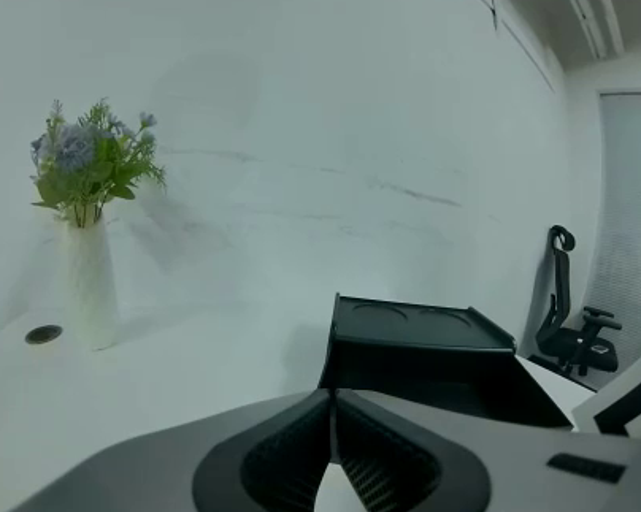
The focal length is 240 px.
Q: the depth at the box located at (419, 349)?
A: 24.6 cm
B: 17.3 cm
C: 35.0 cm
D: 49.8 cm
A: A: 24.6 cm
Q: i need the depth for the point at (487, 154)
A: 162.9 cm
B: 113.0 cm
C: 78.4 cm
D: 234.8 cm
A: C: 78.4 cm
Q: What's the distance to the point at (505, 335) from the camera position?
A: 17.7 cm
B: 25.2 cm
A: B: 25.2 cm
